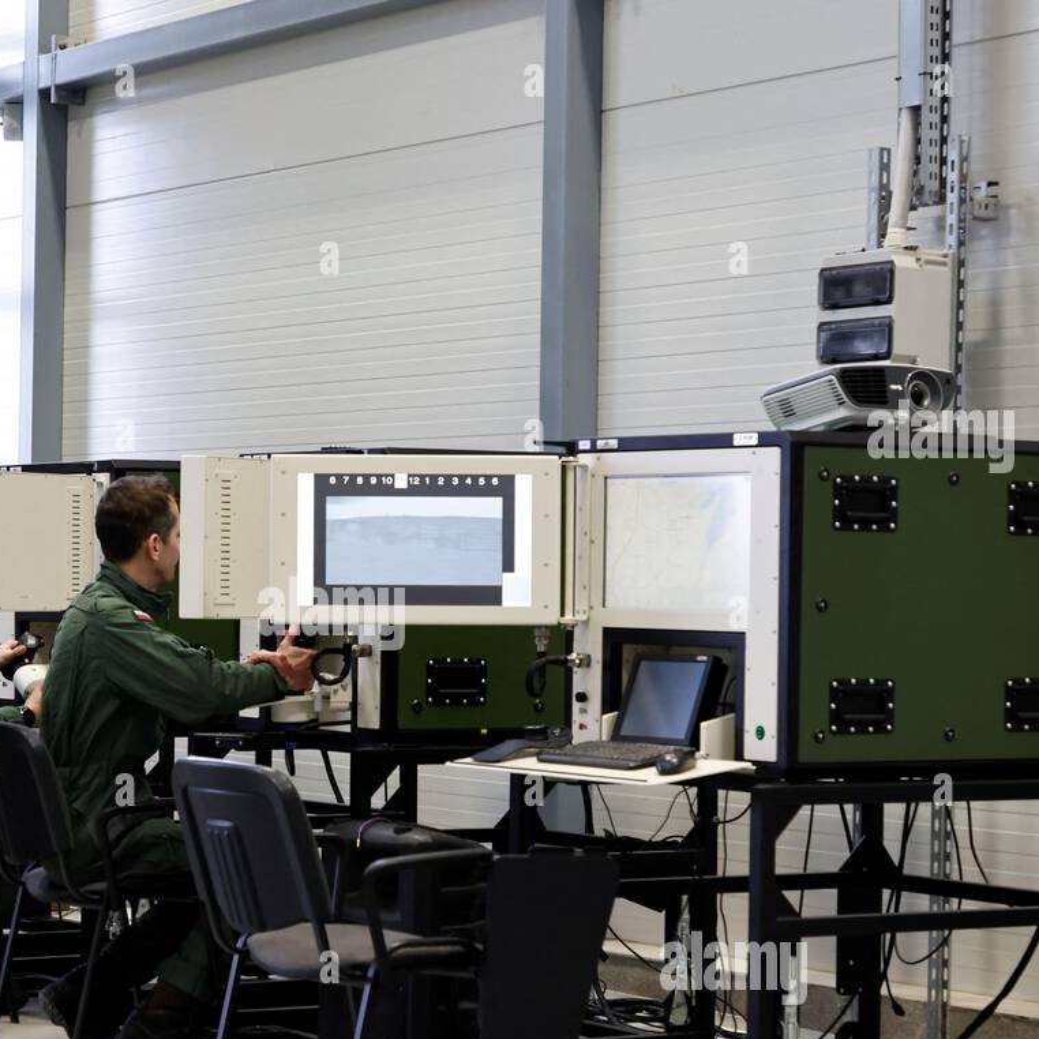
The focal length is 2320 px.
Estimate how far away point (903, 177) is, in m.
5.961
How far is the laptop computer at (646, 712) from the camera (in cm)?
477.3
